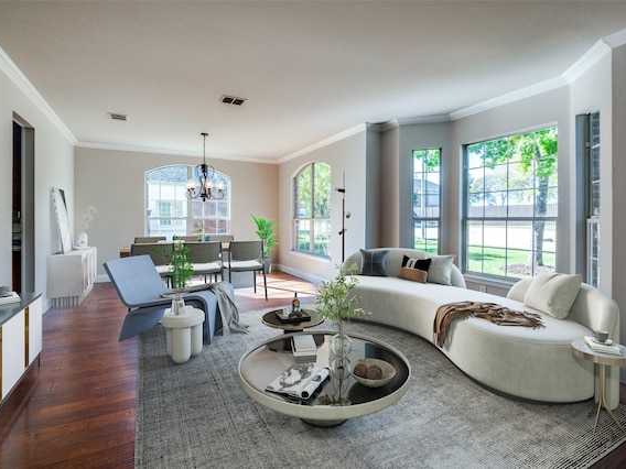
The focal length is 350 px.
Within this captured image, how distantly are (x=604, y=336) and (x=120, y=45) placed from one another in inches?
161

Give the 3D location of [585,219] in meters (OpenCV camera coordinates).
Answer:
(2.68, -0.15, 3.42)

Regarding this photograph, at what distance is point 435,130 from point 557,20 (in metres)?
2.43

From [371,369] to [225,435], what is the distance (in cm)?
91

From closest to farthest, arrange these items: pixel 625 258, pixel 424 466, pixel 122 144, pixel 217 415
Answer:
pixel 424 466, pixel 217 415, pixel 625 258, pixel 122 144

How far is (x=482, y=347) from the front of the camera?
2530 millimetres

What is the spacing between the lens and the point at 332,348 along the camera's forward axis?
217 cm

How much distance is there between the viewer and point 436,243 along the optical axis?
506 cm

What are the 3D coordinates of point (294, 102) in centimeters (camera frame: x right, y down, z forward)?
(-23, -165, 434)

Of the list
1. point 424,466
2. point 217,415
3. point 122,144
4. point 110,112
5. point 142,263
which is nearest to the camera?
point 424,466

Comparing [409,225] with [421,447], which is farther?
[409,225]

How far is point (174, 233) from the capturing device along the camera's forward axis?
7.42 metres

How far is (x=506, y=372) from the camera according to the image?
7.85ft

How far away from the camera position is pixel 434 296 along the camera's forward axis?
3416mm

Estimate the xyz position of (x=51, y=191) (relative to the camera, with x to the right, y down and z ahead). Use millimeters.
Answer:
(-3662, -609, 4815)

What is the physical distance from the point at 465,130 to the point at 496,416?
12.2 ft

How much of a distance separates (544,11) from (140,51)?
3160 mm

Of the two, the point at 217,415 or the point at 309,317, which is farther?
the point at 309,317

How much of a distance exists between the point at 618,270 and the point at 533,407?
4.58 feet

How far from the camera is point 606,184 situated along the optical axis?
9.48 ft

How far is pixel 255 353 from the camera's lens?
231 centimetres

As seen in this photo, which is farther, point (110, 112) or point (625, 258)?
point (110, 112)

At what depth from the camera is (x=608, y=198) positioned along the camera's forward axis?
113 inches
